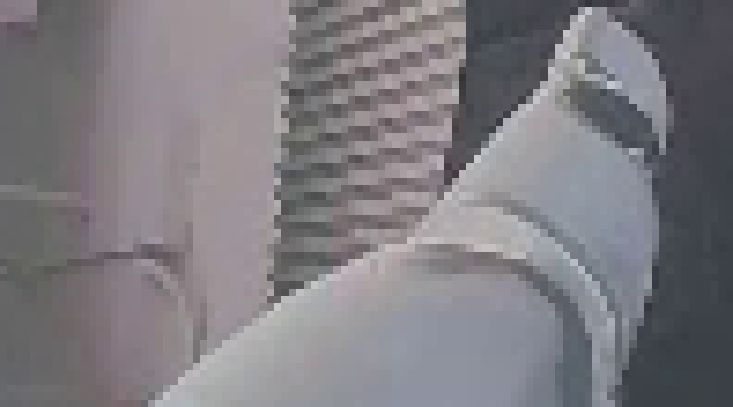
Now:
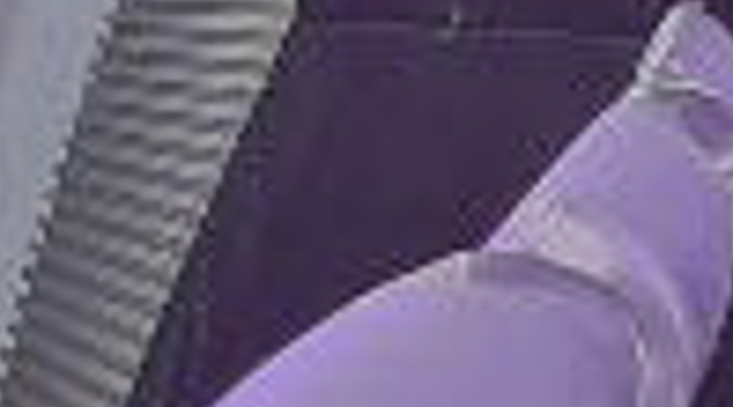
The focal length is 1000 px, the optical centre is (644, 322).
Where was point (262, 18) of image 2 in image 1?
[437, 59]
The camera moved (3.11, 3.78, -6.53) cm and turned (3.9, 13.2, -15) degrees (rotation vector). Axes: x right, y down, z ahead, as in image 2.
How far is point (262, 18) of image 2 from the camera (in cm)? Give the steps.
Match in image 1: (437, 59)
Lens distortion: too large to triangulate
Estimated depth ~ 128.6 cm
